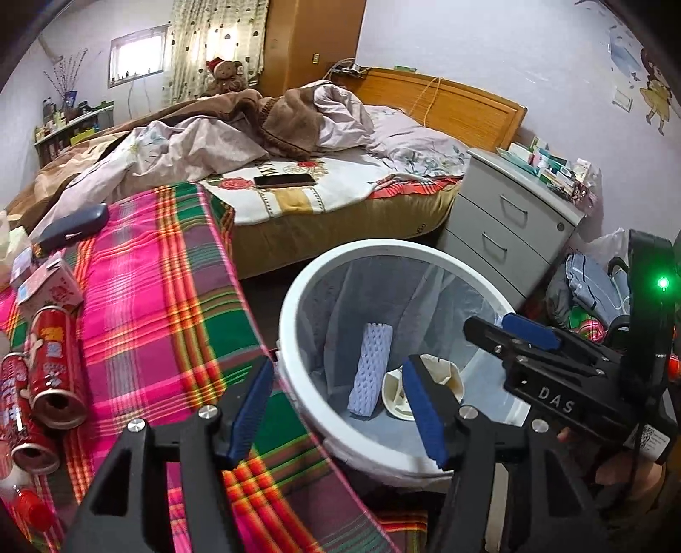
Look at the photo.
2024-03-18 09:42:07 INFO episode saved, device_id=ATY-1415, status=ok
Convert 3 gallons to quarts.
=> 12 quarts
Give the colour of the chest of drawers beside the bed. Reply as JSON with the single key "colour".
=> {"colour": "grey"}
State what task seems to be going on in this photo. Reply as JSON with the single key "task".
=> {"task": "putting rubbish into a bin"}
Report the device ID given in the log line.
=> ATY-1415
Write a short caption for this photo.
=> Grippers around a lined bin in a bedroom
How far do you reckon the surface at (341, 143) is from the bin near (297, 383) in centimeters? Answer in JSON.
=> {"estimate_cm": 84.2}
